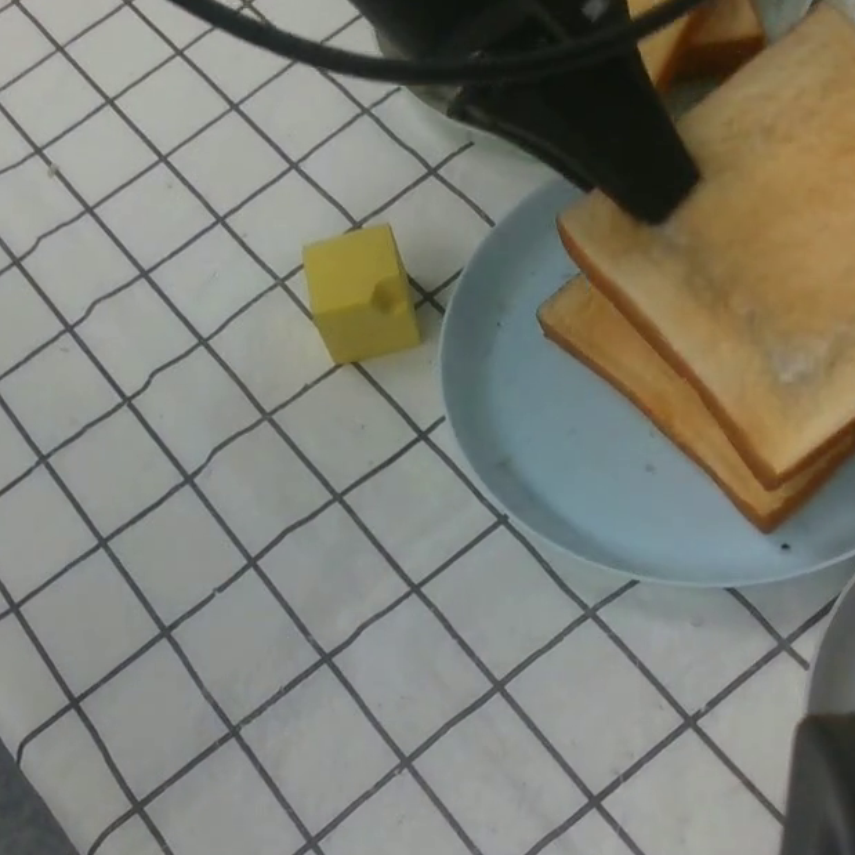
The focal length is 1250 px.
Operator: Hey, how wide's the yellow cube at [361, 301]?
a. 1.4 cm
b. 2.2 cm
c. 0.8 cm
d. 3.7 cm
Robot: d. 3.7 cm
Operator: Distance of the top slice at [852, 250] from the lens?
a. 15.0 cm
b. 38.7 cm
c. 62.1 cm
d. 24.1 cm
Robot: b. 38.7 cm
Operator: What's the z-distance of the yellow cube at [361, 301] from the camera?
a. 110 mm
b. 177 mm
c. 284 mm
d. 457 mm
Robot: d. 457 mm
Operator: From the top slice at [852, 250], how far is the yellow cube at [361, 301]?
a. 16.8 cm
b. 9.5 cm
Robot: a. 16.8 cm
